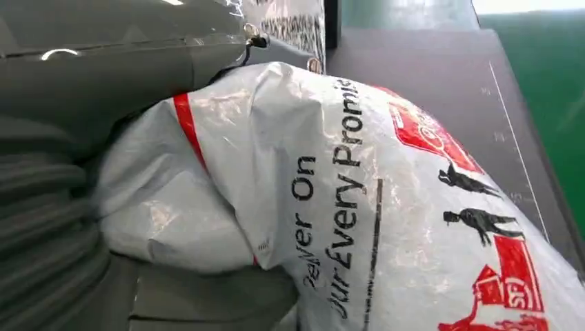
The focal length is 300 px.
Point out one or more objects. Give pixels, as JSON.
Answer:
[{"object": "bag", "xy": [386, 228]}]

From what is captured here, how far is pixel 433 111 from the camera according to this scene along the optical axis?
7.80 inches
